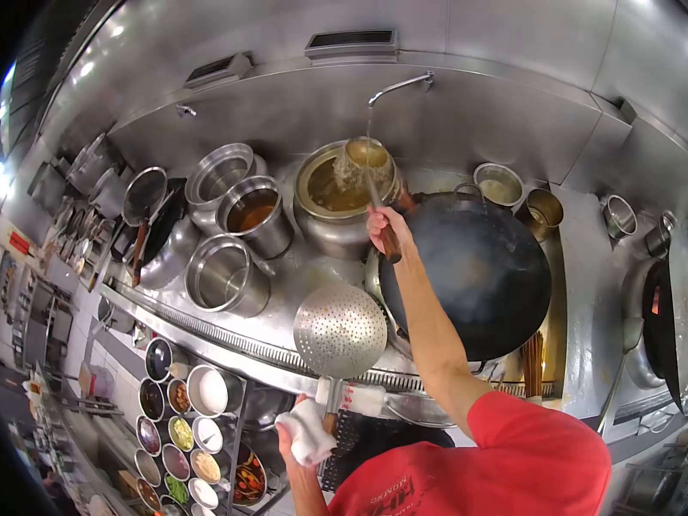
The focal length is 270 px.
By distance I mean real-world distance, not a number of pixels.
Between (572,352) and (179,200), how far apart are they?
1.495 meters

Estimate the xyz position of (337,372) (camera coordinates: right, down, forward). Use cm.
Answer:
(-2.3, 30.5, 65.9)

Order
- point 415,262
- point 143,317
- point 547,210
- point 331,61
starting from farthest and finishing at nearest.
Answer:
point 143,317 → point 547,210 → point 331,61 → point 415,262

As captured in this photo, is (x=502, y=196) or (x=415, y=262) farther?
(x=502, y=196)

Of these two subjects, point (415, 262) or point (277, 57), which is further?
point (277, 57)

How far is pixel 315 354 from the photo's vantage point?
27.98 inches

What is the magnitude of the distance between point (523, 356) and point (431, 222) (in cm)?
48.9

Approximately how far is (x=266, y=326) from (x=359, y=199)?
0.512 meters

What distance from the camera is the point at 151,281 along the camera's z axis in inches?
37.30

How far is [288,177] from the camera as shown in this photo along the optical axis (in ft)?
3.602

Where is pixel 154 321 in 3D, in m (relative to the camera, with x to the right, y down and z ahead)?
(-0.748, 0.246, 0.816)

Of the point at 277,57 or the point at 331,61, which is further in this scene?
the point at 277,57

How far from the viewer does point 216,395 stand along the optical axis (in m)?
0.596

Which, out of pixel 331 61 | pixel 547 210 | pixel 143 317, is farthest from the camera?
pixel 143 317

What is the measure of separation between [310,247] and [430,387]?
0.652 meters

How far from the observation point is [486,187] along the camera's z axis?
2.824 feet

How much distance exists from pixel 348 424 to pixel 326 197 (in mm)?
1143

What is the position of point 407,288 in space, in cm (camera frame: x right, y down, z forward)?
(11.0, 5.5, 45.5)

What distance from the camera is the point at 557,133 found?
2.084 ft

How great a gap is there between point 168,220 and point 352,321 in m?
0.837

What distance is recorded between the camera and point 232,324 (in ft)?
2.809

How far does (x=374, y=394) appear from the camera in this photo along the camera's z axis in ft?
1.980

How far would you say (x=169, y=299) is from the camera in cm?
92.7
